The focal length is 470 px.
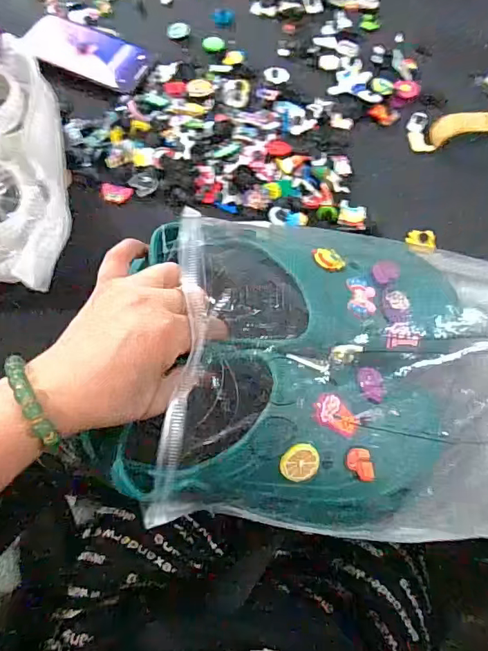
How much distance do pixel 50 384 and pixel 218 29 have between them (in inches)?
21.40

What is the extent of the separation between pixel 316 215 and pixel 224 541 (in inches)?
14.57

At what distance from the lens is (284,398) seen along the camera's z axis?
28.3cm

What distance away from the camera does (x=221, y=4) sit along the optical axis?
628 mm

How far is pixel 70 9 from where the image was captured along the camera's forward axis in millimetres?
599

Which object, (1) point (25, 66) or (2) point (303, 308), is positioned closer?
(2) point (303, 308)

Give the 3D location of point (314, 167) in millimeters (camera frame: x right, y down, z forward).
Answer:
(77, -171, 509)

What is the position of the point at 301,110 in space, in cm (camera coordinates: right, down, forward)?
(6.7, -25.1, 54.9)

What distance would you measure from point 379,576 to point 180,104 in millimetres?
574

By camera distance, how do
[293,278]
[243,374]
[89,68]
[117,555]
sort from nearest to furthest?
1. [243,374]
2. [293,278]
3. [117,555]
4. [89,68]

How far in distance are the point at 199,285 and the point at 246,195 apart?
22.4cm

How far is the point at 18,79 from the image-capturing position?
0.439 m

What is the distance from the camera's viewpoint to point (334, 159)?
522 millimetres

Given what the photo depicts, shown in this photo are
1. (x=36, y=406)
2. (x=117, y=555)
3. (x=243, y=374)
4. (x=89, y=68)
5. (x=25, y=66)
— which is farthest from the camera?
(x=89, y=68)

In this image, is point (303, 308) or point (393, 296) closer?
point (303, 308)

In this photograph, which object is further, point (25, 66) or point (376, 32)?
point (376, 32)

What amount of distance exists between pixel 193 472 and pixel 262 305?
4.40 inches

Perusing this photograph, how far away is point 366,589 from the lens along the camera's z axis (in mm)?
511

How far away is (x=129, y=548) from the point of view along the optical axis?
509 millimetres

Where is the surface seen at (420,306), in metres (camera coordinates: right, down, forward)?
(0.130, -0.014, 0.348)

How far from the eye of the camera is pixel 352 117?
1.826 ft

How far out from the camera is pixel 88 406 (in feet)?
0.881

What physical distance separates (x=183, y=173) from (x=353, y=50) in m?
0.297
